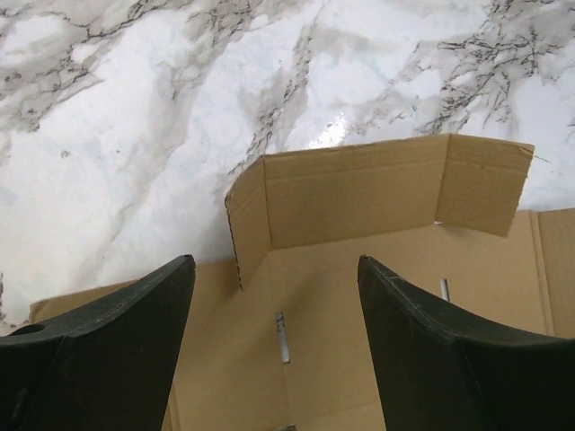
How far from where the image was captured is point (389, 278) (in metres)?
0.113

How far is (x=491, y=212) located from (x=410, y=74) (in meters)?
0.104

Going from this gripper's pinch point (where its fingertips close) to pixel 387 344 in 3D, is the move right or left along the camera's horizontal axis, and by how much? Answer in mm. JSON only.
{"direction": "right", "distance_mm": 36}

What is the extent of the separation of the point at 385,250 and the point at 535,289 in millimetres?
104

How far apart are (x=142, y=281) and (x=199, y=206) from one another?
0.313 ft

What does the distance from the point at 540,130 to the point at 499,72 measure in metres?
0.050

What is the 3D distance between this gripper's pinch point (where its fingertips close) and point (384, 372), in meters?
0.060

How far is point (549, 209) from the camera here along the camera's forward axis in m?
0.240

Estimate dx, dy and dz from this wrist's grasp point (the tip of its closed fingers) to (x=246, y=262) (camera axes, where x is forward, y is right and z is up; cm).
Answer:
(2.1, -1.5, -0.2)

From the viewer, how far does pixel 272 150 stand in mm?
212

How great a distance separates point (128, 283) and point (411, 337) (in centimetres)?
15.9

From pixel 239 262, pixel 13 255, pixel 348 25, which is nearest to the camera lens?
pixel 239 262

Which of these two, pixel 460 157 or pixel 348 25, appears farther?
pixel 348 25

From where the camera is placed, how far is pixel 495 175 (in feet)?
0.610

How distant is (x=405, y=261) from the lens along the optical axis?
21.9 centimetres

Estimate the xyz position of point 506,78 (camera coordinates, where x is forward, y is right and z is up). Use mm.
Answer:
(243, 151, 99)

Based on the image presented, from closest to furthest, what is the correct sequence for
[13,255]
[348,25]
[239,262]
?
[239,262] < [13,255] < [348,25]

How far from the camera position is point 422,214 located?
0.213 meters

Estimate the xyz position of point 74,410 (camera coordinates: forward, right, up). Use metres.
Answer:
(0.069, -0.043, -0.038)

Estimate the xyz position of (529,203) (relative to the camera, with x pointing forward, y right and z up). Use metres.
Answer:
(0.238, 0.164, 0.011)

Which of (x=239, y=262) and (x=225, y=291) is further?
(x=225, y=291)

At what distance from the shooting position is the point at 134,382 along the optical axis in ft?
0.307

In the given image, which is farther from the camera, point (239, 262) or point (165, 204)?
point (165, 204)

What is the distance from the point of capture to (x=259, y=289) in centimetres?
20.4

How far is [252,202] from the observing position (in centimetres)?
16.8

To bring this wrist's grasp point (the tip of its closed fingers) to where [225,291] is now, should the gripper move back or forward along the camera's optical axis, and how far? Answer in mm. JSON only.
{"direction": "forward", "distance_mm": 51}

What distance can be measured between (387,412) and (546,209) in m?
0.208
